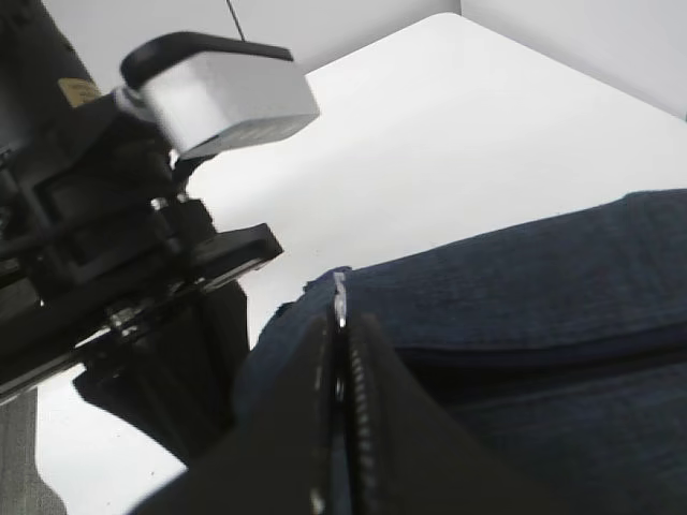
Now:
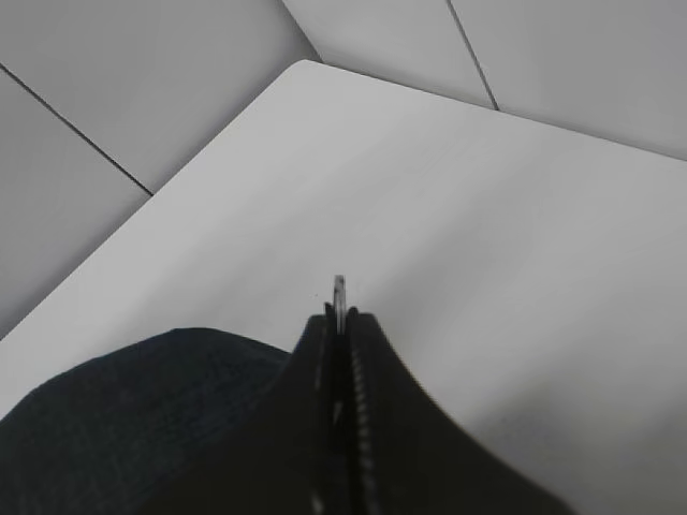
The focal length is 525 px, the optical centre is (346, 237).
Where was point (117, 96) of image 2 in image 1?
out of view
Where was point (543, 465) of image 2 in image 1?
out of view
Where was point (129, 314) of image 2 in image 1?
[241, 203]
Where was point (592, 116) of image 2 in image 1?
out of view
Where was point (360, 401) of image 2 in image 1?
on the gripper
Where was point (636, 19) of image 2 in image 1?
out of view
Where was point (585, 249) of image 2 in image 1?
out of view
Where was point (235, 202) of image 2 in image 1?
[368, 133]
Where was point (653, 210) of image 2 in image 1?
out of view
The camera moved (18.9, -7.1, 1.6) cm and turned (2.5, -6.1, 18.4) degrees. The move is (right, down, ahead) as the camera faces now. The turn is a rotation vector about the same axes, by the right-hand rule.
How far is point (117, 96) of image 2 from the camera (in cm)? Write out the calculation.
In image 1: out of view, so can't triangulate
Estimated depth ≈ 72.3 cm
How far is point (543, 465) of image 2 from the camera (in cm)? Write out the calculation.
In image 1: out of view, so can't triangulate
Estimated depth ≈ 27.4 cm
